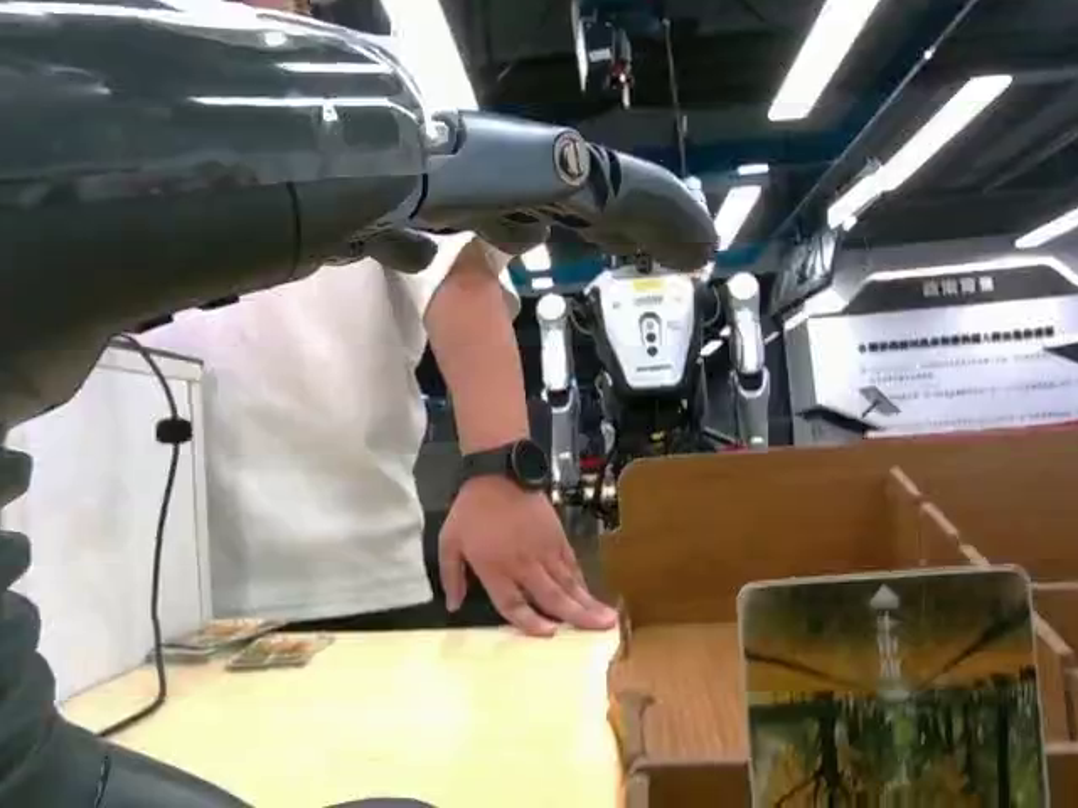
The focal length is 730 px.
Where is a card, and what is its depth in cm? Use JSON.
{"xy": [891, 672], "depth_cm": 13.8}
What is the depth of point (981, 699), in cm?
13.6
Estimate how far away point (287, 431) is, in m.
0.712
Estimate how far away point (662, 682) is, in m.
0.233
